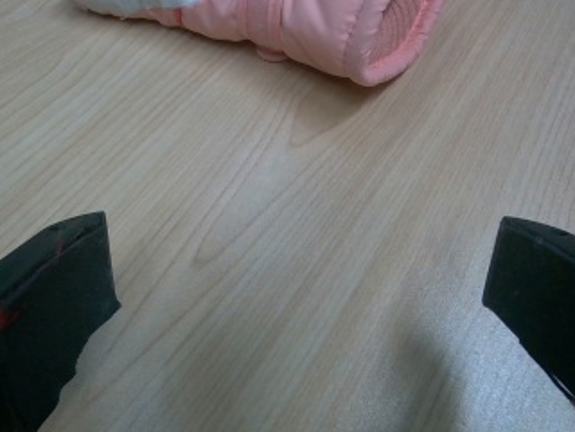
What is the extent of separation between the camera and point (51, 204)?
0.14 meters

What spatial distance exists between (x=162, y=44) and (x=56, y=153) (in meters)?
0.08

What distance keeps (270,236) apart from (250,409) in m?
0.05

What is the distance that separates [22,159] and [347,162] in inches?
5.10

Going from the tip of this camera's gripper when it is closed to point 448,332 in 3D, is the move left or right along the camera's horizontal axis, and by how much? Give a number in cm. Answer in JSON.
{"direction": "right", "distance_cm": 4.2}

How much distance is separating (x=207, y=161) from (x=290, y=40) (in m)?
0.06

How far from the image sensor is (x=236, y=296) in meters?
0.12

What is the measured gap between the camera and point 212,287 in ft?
0.39

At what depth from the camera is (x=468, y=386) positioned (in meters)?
0.10

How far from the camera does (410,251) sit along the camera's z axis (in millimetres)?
126

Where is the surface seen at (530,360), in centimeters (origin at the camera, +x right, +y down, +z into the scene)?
(6.5, 3.9, 10.8)

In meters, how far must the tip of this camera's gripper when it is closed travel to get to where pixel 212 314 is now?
0.03

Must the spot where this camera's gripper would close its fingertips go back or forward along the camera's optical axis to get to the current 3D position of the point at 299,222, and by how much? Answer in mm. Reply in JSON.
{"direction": "forward", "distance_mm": 19}

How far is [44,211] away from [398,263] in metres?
0.12

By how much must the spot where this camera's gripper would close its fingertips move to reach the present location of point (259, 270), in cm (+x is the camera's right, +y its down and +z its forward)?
(-1.2, 1.1, 0.9)

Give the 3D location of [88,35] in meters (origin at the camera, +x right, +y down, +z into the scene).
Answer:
(-0.103, -0.094, 0.195)

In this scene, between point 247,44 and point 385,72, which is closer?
point 385,72

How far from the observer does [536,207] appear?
0.13m

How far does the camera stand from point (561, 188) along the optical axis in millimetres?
138

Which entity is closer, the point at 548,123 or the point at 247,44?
the point at 548,123

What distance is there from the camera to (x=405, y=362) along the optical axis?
0.353 ft

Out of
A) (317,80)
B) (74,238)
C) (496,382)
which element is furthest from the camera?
(317,80)

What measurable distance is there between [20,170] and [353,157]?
13.0 centimetres

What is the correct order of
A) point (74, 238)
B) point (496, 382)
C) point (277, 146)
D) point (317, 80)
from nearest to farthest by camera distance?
point (74, 238) → point (496, 382) → point (277, 146) → point (317, 80)

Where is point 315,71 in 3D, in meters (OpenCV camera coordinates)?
(0.012, -0.064, 0.174)

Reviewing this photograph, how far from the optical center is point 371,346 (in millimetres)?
110

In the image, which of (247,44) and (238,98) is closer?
(238,98)
